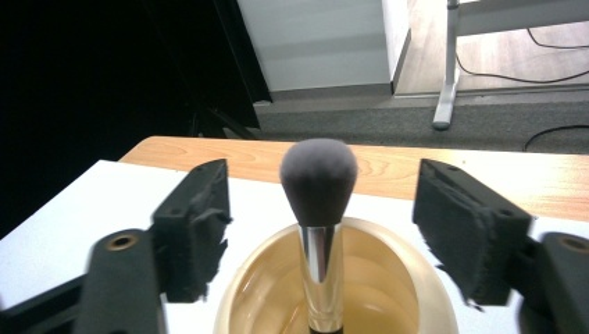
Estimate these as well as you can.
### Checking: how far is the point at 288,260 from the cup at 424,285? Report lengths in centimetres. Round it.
7 cm

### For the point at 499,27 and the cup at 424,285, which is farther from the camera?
the point at 499,27

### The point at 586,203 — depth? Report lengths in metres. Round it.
0.24 m

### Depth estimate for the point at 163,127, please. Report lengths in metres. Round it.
1.34 m

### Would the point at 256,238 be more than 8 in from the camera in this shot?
yes

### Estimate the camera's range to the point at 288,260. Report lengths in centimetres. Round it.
17 cm

